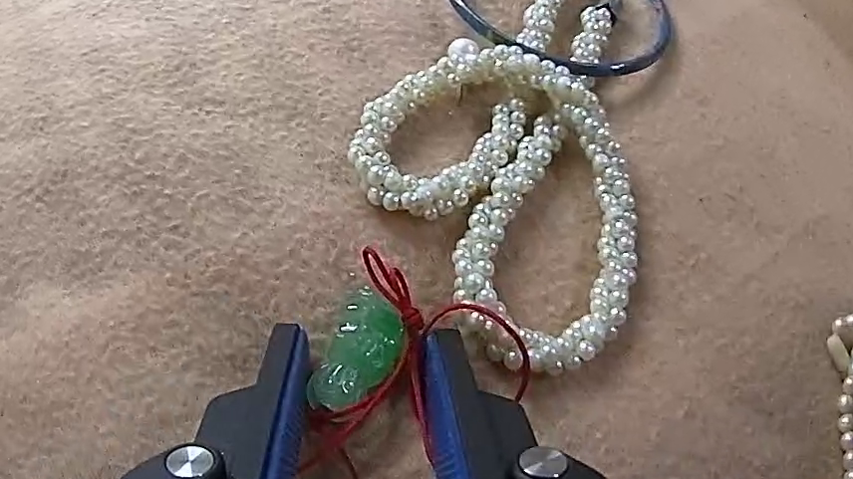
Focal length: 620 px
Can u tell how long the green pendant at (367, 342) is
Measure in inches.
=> 1.0 in, roughly.
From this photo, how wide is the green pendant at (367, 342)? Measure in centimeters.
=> The green pendant at (367, 342): about 1.4 cm.
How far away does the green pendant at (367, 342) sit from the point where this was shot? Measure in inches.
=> 4.7 in or so.
